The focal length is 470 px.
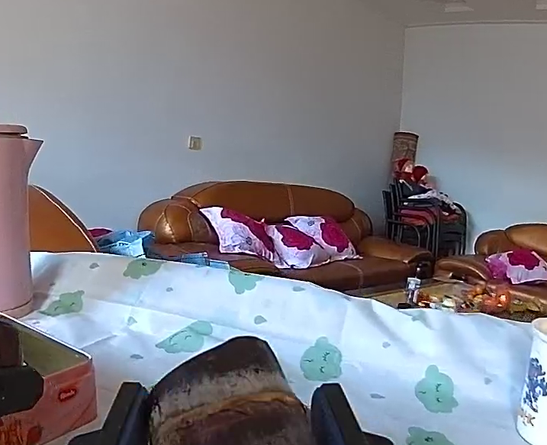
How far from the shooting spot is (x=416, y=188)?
4.252 m

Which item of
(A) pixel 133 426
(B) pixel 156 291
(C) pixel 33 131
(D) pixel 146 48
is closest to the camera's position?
(A) pixel 133 426

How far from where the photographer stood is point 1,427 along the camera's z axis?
0.232m

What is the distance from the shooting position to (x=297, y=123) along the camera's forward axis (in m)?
3.829

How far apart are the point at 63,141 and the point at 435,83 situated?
12.105 feet

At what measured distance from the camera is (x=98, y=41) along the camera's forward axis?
8.528ft

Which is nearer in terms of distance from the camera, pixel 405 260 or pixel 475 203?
pixel 405 260

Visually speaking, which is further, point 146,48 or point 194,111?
point 194,111

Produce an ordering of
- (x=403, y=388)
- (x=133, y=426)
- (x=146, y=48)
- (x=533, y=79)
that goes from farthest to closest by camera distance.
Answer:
(x=533, y=79) → (x=146, y=48) → (x=403, y=388) → (x=133, y=426)

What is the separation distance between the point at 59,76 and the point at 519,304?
281.1 cm

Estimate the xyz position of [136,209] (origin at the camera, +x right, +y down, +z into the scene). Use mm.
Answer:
(-872, -92, 2926)

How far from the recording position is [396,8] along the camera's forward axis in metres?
4.320

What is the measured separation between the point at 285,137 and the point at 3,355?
12.071 ft

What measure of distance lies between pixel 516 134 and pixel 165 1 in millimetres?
3240

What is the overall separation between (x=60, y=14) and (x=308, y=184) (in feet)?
7.865

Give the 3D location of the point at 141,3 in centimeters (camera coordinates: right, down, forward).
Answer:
(-82.5, -146.3, 276.3)

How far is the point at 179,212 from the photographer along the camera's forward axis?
9.131ft

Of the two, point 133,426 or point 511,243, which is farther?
point 511,243

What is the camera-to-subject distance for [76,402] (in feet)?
0.951

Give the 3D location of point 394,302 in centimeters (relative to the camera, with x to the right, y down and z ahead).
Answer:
(54.2, 34.5, 201.3)

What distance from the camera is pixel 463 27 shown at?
431.1 centimetres

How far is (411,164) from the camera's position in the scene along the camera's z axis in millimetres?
4548

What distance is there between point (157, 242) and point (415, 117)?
127.40 inches
